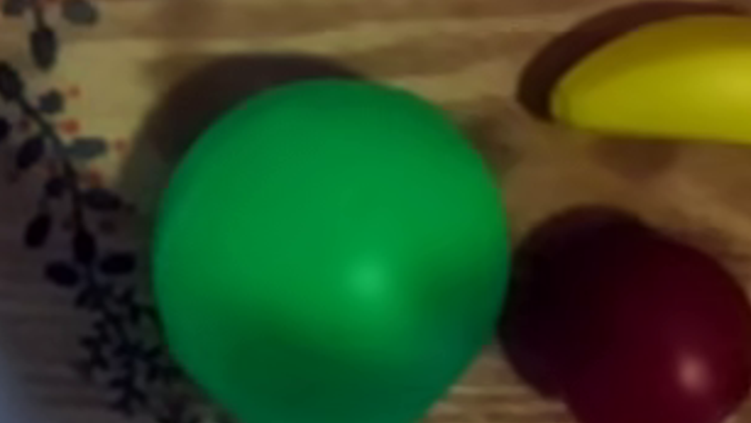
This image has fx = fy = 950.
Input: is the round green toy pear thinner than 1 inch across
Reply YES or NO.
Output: NO
